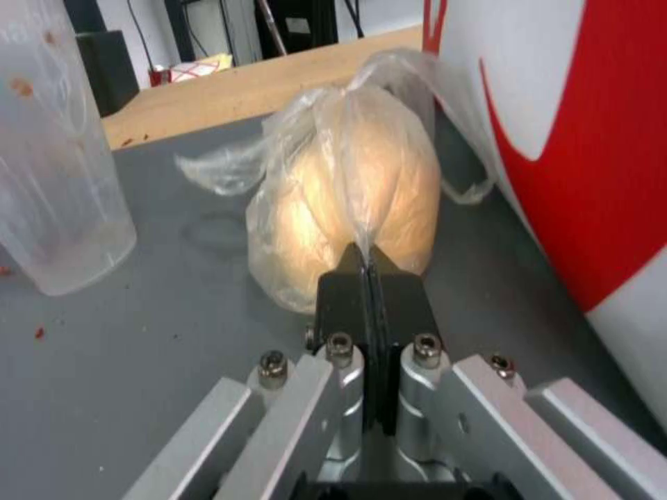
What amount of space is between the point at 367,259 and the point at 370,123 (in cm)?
4.7

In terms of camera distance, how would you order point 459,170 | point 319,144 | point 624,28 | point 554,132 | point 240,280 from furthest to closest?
point 459,170, point 240,280, point 319,144, point 554,132, point 624,28

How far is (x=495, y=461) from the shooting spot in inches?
2.71

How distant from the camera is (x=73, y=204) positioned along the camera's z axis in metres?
0.187

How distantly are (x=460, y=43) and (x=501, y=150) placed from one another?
0.176 ft

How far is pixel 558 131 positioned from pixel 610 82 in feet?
0.074

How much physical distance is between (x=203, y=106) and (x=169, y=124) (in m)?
0.052

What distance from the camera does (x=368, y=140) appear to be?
0.466 ft

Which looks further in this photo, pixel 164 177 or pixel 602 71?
pixel 164 177

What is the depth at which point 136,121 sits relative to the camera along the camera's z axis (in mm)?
442

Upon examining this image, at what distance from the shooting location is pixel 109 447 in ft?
0.421

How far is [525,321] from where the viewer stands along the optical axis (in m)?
0.130

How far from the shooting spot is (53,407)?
0.485 feet

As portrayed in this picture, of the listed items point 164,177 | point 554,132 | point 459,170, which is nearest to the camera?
point 554,132

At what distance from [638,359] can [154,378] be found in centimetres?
17.4

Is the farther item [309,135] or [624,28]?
[309,135]

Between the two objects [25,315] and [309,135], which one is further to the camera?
[25,315]

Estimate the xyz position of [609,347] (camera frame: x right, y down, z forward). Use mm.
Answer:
(88, 23, 107)

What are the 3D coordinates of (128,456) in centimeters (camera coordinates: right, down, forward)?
(-7.6, 5.8, 12.4)

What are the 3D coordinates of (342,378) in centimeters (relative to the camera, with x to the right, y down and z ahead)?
(0.2, 2.5, 8.8)

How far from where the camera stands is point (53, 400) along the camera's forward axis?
15.0 cm

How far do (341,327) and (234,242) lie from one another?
0.130m

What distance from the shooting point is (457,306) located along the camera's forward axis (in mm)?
139
